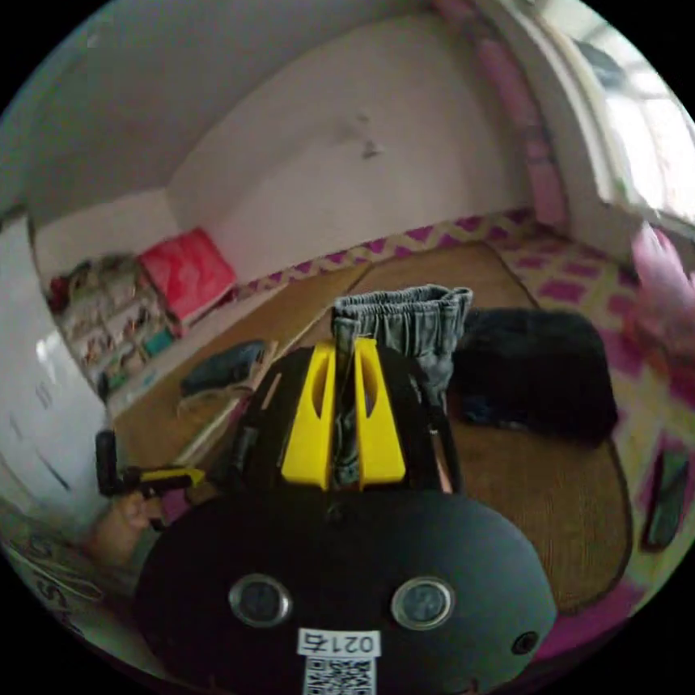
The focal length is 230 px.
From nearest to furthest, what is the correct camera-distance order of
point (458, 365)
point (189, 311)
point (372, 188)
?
point (458, 365), point (372, 188), point (189, 311)

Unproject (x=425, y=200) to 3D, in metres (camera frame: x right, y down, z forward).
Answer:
(0.802, -1.477, 1.937)

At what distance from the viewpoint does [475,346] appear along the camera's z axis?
528 mm

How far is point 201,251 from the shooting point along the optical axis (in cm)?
299.9

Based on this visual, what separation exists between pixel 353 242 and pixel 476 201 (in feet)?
4.657

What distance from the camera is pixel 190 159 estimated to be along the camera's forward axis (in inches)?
92.28

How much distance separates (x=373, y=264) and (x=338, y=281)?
1.440 feet

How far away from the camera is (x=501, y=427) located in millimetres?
420

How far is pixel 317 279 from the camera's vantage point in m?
2.543

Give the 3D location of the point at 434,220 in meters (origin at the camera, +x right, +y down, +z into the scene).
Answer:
(0.903, -1.291, 2.021)

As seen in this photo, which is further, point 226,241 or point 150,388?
point 226,241

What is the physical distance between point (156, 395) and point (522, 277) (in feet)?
8.294

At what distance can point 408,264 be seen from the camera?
187.0 cm

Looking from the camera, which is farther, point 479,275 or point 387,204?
point 387,204

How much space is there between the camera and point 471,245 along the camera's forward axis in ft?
5.971

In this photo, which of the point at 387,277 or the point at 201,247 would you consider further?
the point at 201,247

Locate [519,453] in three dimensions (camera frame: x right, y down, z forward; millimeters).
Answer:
(348, 217, 356)

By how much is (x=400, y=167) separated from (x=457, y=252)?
41.90 inches

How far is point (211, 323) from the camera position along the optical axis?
271.8 centimetres

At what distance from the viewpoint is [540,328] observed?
484 millimetres

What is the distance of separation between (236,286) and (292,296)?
1825 mm

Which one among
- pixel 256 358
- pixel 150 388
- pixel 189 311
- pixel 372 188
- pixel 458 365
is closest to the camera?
pixel 458 365

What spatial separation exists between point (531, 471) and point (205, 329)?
3152mm
